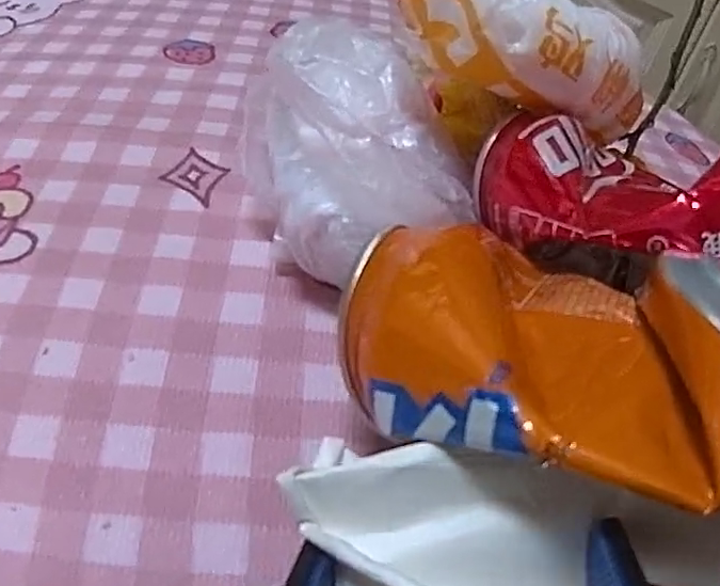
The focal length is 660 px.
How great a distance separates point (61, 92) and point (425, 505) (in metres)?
0.24

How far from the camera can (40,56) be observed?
0.933 ft

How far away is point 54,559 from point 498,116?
177 millimetres

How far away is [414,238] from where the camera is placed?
141mm

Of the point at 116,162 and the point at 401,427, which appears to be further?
the point at 116,162

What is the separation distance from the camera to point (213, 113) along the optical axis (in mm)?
264

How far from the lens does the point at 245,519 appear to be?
139 millimetres

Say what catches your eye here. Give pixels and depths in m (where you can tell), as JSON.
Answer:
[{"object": "white-and-orange bag", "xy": [521, 35], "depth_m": 0.182}, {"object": "crumpled white napkin", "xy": [467, 580], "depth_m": 0.107}, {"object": "clear plastic bag", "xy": [350, 163]}, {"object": "crushed orange can", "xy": [563, 366], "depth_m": 0.113}, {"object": "crushed red can", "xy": [627, 195], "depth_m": 0.162}]

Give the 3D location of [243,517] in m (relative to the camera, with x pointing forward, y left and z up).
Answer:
(0.139, 0.027, -0.049)

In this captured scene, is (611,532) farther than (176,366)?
No

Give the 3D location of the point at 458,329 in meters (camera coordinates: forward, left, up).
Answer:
(0.118, -0.018, -0.007)

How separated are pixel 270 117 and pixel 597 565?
155 millimetres

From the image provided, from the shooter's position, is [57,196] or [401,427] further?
[57,196]

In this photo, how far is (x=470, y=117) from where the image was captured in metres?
0.21

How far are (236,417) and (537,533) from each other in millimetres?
81

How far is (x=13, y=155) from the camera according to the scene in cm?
22.3

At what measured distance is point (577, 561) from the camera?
10.7 centimetres

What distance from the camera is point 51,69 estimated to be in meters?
0.28
